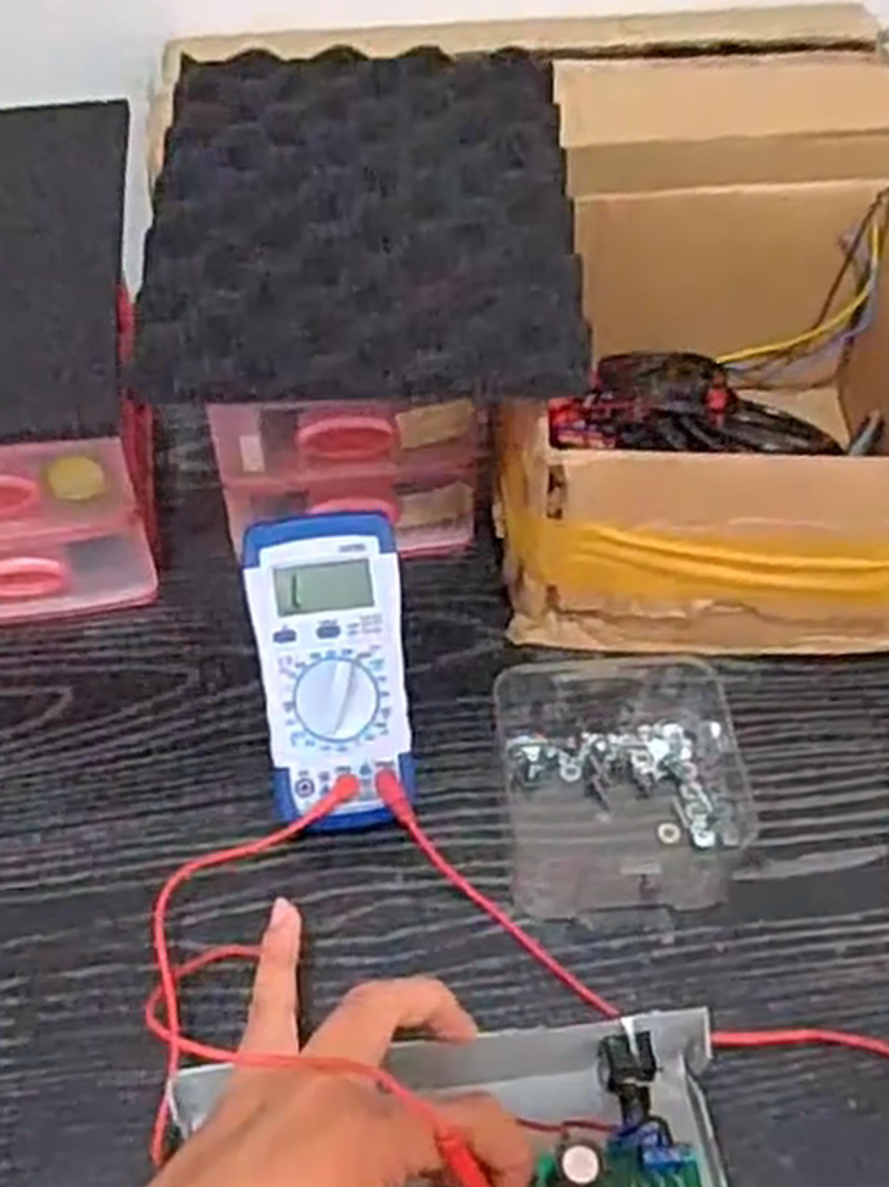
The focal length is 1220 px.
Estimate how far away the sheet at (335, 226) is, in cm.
57.3
